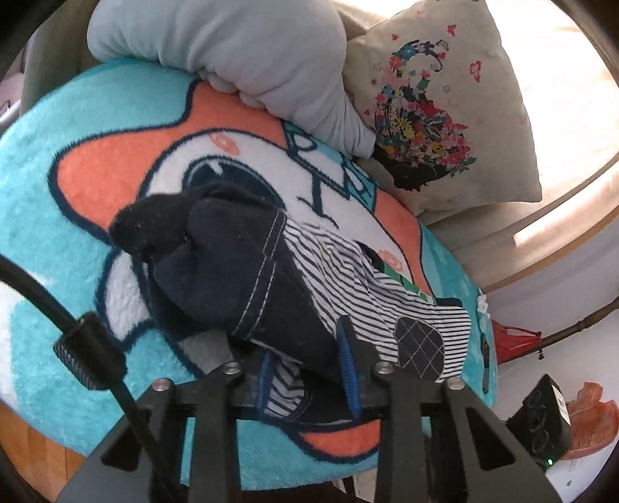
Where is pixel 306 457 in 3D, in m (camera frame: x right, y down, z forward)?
(-0.002, 0.144, 0.127)

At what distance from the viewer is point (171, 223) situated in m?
0.099

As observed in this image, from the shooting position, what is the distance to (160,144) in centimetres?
15.4

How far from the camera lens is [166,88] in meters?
0.176

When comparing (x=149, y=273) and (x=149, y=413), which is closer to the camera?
(x=149, y=413)

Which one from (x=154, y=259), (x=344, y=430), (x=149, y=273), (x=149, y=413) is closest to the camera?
(x=149, y=413)

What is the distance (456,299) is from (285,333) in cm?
29.7

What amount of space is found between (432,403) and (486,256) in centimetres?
68.1

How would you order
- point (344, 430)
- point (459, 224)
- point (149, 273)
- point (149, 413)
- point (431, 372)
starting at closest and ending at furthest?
point (149, 413) < point (149, 273) < point (344, 430) < point (431, 372) < point (459, 224)

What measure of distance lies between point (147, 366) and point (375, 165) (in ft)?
1.228

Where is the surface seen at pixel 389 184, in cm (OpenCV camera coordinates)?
(13.4, -12.4, 36.2)

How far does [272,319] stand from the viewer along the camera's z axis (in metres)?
0.108

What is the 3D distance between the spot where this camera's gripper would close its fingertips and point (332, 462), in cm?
12.7

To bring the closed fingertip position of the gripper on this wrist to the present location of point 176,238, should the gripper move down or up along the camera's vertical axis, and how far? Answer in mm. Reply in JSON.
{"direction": "up", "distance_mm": 45}

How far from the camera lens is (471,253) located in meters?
0.530

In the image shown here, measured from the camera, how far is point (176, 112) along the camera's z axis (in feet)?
0.578

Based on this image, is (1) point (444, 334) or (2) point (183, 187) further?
(1) point (444, 334)

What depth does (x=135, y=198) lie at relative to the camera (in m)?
0.127

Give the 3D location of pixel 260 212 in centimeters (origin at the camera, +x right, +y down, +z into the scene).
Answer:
(-3.2, -3.1, 15.4)

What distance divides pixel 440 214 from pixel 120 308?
53.6 centimetres

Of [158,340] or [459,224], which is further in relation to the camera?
[459,224]

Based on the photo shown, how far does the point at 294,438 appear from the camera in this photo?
13.0 cm

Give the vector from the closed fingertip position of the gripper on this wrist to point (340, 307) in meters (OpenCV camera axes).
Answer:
(0.026, 0.004, 0.054)

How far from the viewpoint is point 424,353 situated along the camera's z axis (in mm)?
243

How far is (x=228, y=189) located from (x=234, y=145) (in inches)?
3.74

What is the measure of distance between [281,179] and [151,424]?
0.228 metres

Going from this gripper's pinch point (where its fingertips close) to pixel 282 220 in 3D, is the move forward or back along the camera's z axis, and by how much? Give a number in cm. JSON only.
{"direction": "forward", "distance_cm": 3.2}
